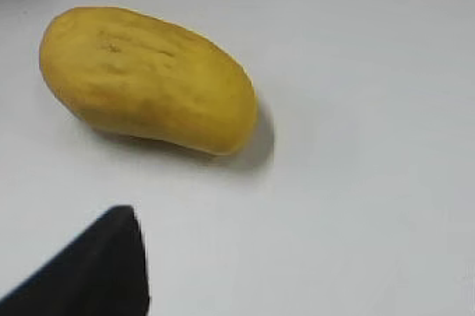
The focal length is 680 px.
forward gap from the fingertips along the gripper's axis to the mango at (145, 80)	8 in
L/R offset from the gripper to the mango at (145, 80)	3 in to the left
